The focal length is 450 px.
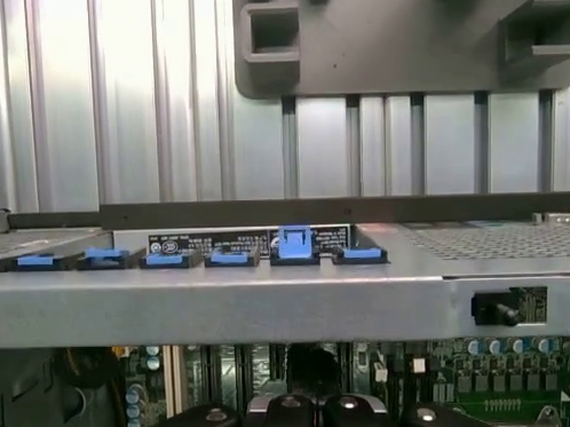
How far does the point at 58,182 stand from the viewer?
0.282 metres

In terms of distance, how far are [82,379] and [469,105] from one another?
0.265m

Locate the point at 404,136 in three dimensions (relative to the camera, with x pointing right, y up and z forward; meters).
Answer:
(0.074, 0.047, 0.280)

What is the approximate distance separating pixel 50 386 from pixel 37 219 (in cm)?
11.3

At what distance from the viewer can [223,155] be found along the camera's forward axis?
0.282 m

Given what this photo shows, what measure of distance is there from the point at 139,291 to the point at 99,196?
0.186 m

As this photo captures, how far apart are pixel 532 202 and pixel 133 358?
0.257 metres

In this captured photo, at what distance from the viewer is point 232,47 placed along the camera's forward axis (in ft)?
0.913

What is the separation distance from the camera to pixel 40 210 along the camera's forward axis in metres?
0.282

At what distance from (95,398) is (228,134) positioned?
174 millimetres

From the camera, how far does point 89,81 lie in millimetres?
280

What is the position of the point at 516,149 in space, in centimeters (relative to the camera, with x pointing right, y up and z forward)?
(14.4, 4.0, 27.9)

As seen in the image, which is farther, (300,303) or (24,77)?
(24,77)

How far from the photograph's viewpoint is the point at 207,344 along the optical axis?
0.118 m

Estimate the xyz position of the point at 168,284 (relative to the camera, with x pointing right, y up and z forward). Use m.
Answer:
(-0.030, -0.019, 0.118)

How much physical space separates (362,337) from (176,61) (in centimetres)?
22.4

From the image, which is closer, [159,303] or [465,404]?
[159,303]

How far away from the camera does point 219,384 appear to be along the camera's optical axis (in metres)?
0.271

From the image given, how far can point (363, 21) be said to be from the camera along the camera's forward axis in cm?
27.3

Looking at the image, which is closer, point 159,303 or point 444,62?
point 159,303

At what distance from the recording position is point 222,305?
0.383 feet
